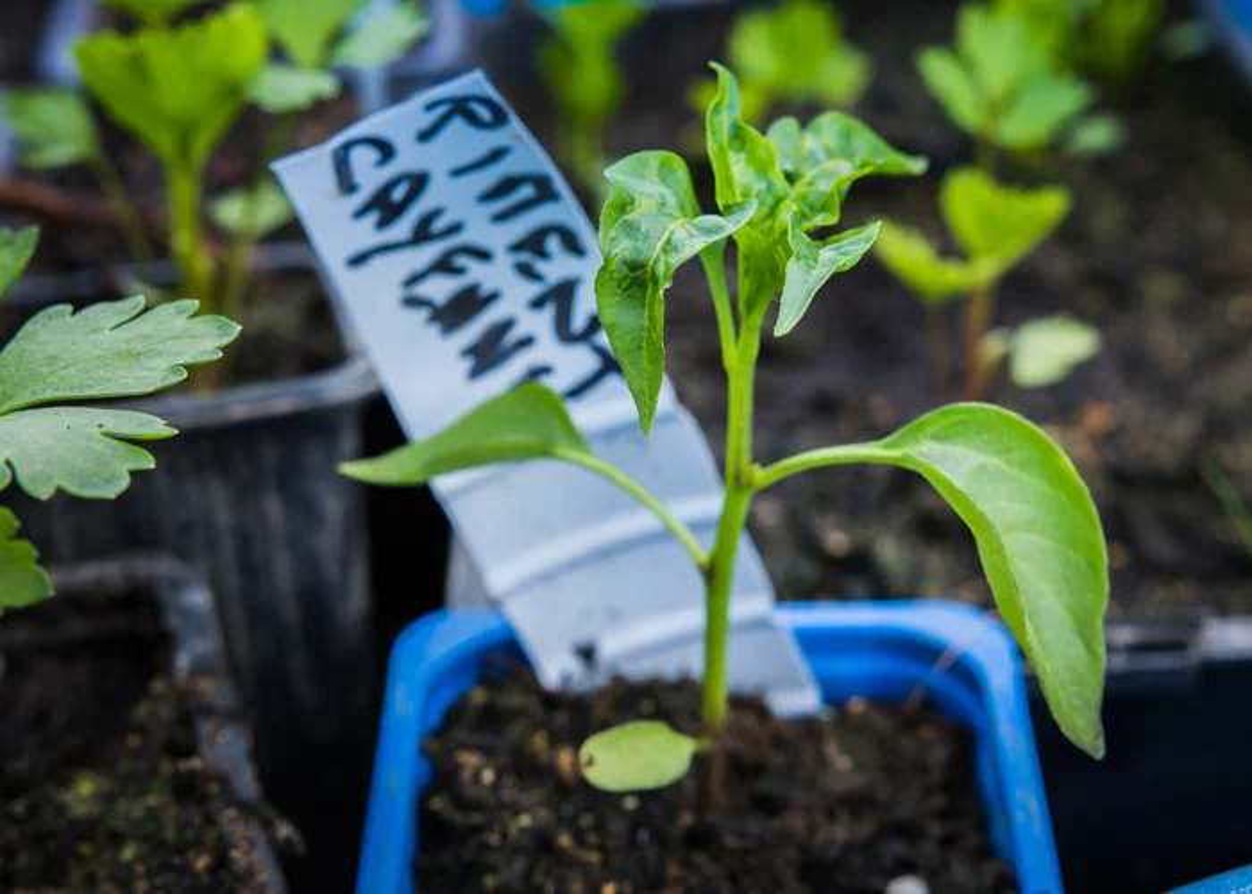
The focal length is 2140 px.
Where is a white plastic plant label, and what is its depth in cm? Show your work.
Position in the image: (499, 324)
Endpoints: (371, 120), (784, 710)
Apparent span = √((784 − 371)² + (710 − 120)²) = 720 px
True span ≈ 9.0 cm
Distance from the camera = focal length × true span / apparent span = 2140 × 9.0 / 720 = 26.8 cm
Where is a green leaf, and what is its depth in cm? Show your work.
Position in the image: (1025, 544)
Endpoints: (957, 404), (1100, 755)
Apparent span = √((1100 − 957)² + (755 − 404)²) = 379 px
True span ≈ 4.1 cm
Distance from the camera = focal length × true span / apparent span = 2140 × 4.1 / 379 = 23.2 cm
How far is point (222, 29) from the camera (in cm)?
30.4
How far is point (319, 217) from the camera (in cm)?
25.8
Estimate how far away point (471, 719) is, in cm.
28.2
